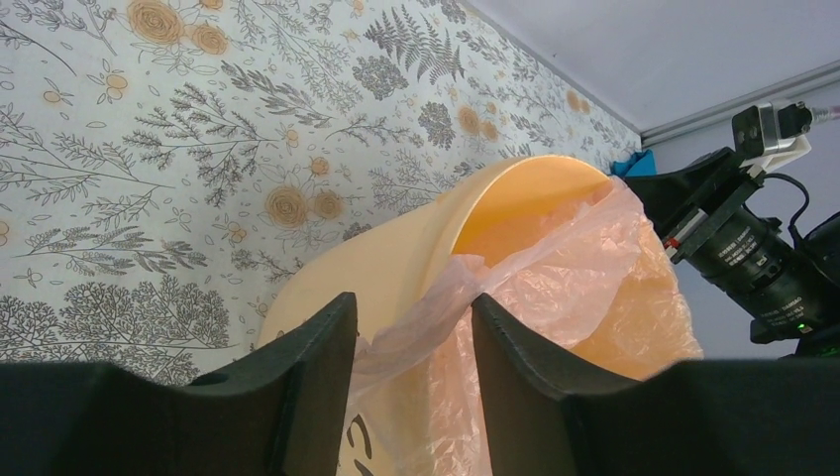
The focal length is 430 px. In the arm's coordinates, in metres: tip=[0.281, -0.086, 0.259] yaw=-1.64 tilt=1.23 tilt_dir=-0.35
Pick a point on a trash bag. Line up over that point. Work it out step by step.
Trash bag: at (573, 265)
Spot straight below the gripper: (415, 296)
Gap right in the image: about 0.110 m
Gap up in the image: about 0.027 m
Image right, in the arm's axes = (cos(yaw), sin(yaw)) = (cos(-1.64), sin(-1.64)) = (-0.069, -0.998)
Image up, in the arm's axes = (-sin(yaw), cos(yaw)) = (0.998, -0.069)
Move = gap right * image right + gap up * image up = 0.110 * (-0.069, -0.998) + 0.027 * (0.998, -0.069) = (0.019, -0.112) m
New position = tip + move = (0.281, -0.086) + (0.019, -0.112) = (0.300, -0.198) m
Distance to move = sqrt(0.019^2 + (-0.112)^2) = 0.114 m
Lined up before moving (within 0.02 m)? 0.114 >= 0.02, so no
